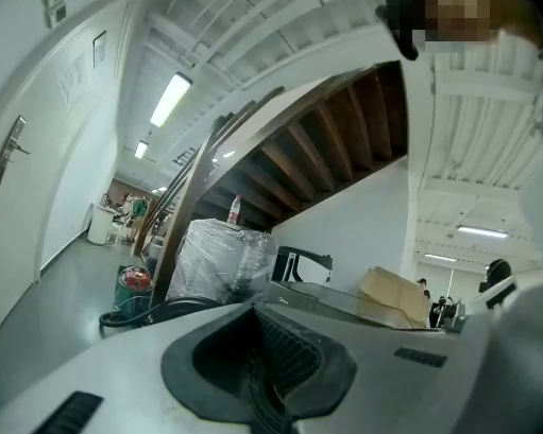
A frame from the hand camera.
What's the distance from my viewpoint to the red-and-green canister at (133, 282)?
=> 93.6 cm
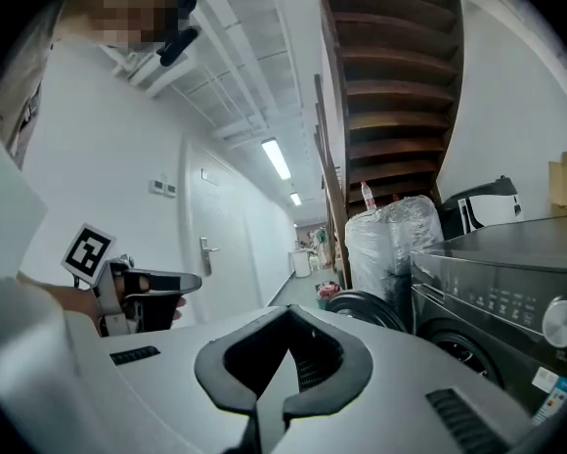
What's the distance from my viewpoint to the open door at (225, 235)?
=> 152.6 cm
